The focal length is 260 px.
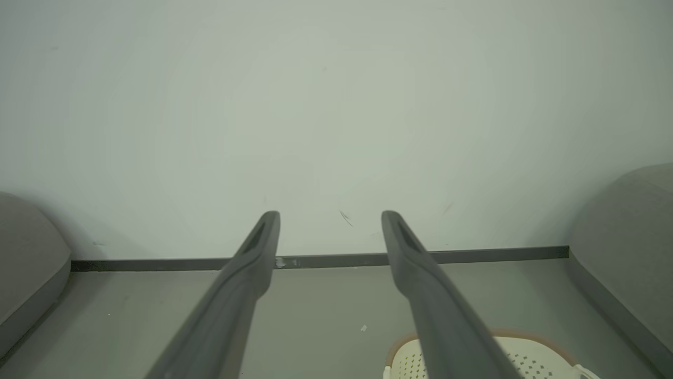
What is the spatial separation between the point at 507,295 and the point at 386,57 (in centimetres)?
63.2

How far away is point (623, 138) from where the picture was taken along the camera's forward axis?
0.539m

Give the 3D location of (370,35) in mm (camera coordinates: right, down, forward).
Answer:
(64, -271, 472)

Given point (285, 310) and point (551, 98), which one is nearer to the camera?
point (551, 98)

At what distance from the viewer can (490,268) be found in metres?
0.711

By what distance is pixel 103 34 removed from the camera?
19.00 inches

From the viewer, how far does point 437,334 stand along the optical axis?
0.063 metres

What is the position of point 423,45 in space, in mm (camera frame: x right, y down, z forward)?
(164, -256, 476)

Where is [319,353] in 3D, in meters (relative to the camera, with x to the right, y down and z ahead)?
(-0.033, 0.362, 0.544)

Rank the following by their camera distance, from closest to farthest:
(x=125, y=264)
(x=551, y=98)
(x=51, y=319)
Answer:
(x=551, y=98), (x=51, y=319), (x=125, y=264)

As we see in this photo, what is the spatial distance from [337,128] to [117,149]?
1.727 ft

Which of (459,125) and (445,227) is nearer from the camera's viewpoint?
(459,125)

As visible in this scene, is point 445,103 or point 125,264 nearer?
point 445,103

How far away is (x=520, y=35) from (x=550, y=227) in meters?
0.500

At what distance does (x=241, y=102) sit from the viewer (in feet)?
1.779

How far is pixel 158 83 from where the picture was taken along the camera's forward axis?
0.529 metres

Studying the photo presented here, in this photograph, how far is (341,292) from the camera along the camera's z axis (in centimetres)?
67.5

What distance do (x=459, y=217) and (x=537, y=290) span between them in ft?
0.879

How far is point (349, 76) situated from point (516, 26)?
1.025ft

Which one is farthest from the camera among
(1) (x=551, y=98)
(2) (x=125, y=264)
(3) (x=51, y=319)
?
(2) (x=125, y=264)

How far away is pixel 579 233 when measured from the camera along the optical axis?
0.577 metres

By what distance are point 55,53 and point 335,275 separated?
814mm

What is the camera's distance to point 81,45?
49.1cm
